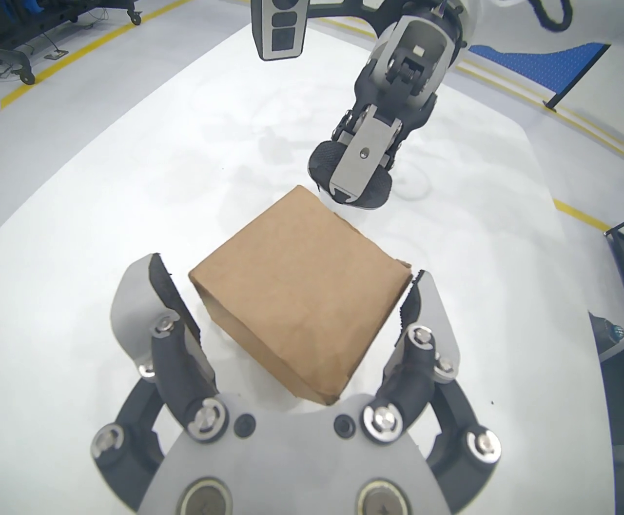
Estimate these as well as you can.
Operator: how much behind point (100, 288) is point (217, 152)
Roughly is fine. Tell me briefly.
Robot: 0.08 metres farther.
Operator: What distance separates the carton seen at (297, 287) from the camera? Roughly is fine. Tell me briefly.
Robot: About 0.10 metres from the camera.
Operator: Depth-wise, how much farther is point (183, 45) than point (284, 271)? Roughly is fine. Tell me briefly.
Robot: My estimate is 1.41 metres.
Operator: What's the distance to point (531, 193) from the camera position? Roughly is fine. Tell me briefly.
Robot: Estimated at 0.34 metres.
